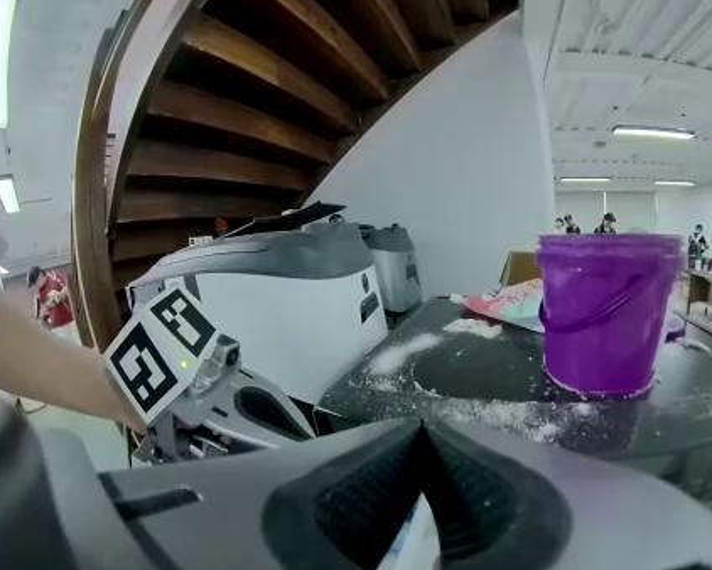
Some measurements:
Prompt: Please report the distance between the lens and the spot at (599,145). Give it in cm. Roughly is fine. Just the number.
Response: 229

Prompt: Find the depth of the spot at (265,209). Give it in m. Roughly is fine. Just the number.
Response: 1.85

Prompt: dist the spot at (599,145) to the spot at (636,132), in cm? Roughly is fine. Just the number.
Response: 75

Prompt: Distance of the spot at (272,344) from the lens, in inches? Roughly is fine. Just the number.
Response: 20

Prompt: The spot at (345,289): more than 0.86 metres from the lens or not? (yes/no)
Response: no

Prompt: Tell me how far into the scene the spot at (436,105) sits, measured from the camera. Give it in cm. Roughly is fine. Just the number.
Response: 134

